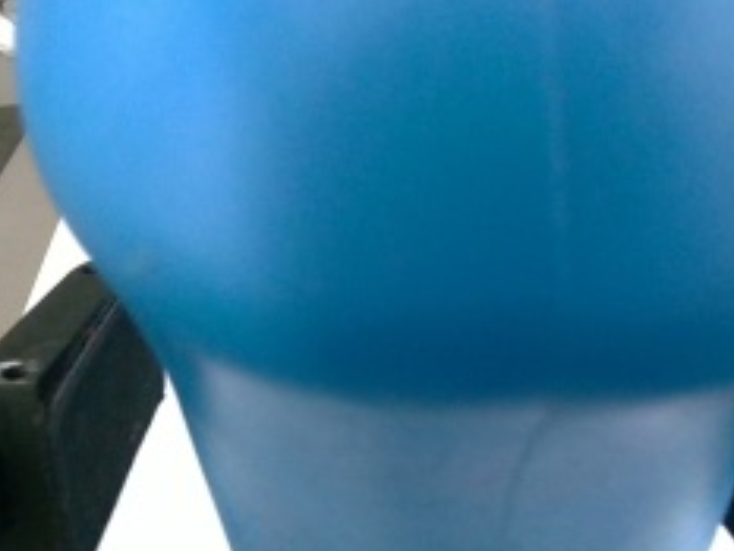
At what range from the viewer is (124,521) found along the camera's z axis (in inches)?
7.25

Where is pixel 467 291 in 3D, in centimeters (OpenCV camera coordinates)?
(0.7, 0.1, 4.8)

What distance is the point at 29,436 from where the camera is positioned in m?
0.074

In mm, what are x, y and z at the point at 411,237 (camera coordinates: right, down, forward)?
(3, -3, 47)

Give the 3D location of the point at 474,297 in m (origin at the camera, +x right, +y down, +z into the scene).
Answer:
(0.007, 0.002, 0.049)

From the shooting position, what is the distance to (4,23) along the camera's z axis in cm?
174.0

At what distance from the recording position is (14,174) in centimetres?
140.7

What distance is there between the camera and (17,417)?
7.3 centimetres

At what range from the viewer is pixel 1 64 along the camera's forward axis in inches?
69.09

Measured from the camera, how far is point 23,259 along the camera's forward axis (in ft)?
4.022

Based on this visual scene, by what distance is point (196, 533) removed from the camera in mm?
181

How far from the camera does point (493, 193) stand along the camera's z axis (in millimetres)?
46
